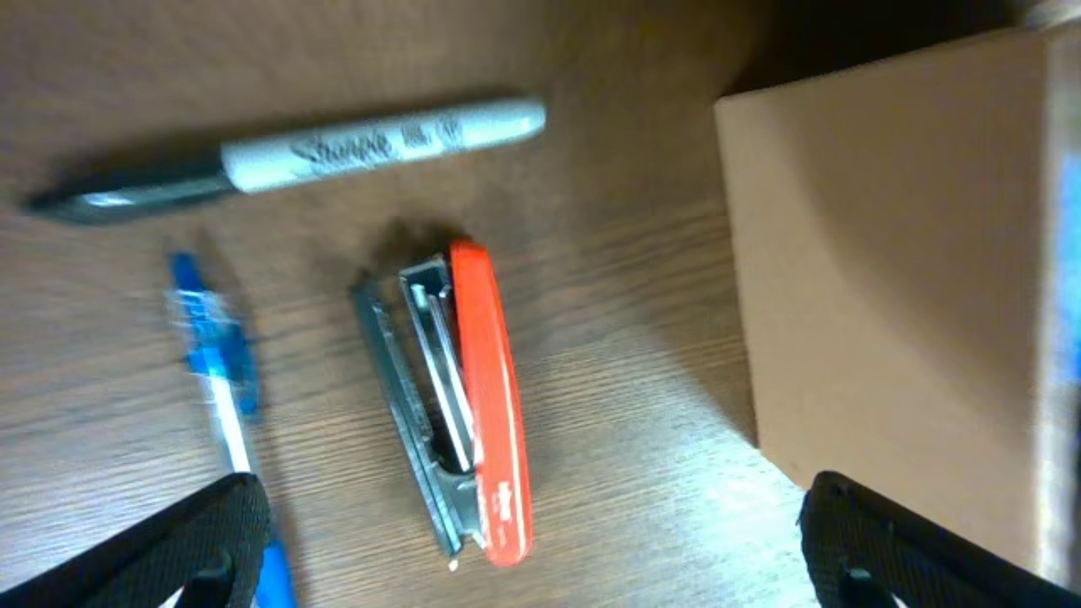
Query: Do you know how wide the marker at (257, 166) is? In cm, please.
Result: 1.3 centimeters.
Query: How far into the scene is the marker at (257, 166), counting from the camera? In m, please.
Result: 0.145 meters.
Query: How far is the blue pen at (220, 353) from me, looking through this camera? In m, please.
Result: 0.157 meters.
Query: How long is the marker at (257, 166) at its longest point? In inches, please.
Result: 5.5 inches.
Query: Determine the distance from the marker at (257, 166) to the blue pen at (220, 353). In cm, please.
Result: 5.5 centimeters.
